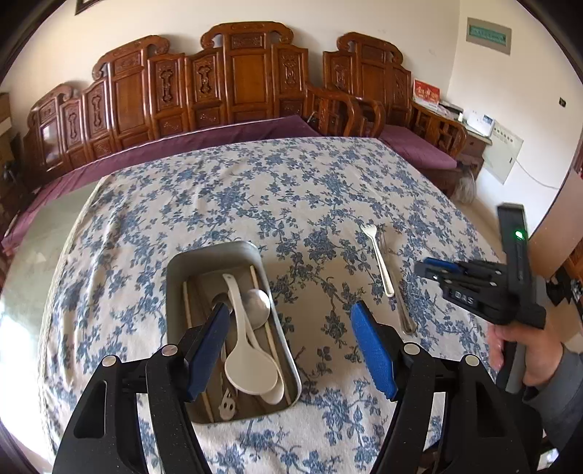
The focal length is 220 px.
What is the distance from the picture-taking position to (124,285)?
0.283 meters

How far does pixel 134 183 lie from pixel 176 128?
77.6 centimetres

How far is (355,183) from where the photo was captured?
1.631ft

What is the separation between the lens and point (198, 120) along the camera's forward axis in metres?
1.026

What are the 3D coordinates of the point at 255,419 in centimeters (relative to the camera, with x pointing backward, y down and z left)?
(-18.9, 18.5, 3.8)

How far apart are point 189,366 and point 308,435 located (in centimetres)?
19.5

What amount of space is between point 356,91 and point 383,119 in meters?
0.609

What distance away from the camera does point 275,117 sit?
1141mm

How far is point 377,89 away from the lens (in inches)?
44.93

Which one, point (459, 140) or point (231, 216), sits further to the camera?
point (459, 140)

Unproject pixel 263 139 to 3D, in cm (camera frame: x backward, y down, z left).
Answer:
(-91.2, -48.6, 12.3)

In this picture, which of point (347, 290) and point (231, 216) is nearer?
point (347, 290)

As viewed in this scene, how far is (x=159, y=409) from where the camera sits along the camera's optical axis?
46mm

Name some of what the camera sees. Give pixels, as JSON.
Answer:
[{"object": "grey sleeve", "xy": [561, 397]}]

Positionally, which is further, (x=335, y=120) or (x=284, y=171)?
(x=335, y=120)

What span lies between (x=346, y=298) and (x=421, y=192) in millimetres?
397

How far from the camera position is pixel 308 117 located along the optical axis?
3.658ft

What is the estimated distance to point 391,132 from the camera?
1100 mm
